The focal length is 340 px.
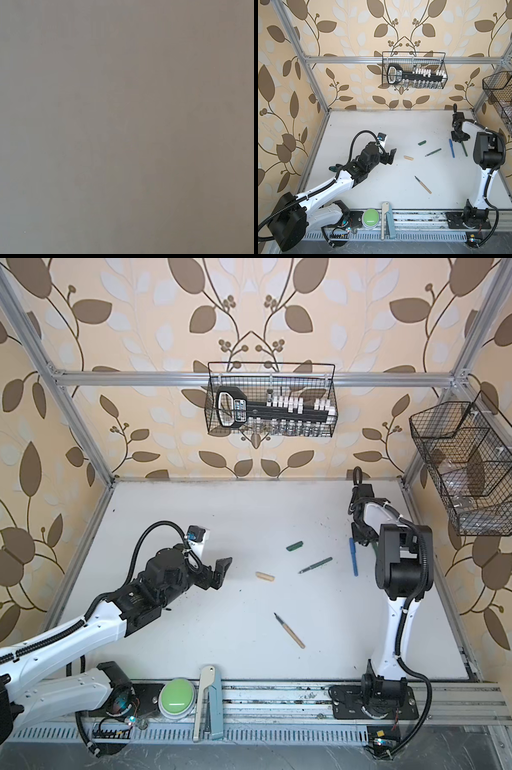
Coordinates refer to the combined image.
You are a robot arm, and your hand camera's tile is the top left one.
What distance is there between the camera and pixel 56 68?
3.47 inches

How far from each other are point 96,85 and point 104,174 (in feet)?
0.064

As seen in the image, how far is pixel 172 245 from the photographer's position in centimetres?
9.2

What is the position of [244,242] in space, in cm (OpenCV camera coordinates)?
(3.1, 3.1, 9.1)

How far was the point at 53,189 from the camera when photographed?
9.1 centimetres

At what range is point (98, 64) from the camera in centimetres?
8.8

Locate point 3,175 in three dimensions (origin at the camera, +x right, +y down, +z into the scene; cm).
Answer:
(-2.4, 1.0, 9.1)

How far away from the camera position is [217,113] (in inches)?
3.46

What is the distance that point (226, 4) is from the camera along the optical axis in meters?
0.085

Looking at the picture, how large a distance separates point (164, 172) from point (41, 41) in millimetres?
37

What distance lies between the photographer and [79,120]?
0.292 feet

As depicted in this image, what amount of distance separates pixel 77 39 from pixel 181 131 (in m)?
0.029

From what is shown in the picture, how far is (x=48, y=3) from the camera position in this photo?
3.41 inches

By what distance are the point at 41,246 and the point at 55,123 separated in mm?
27

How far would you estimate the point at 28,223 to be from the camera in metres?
0.092

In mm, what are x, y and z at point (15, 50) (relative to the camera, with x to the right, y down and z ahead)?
(-20, -15, 88)
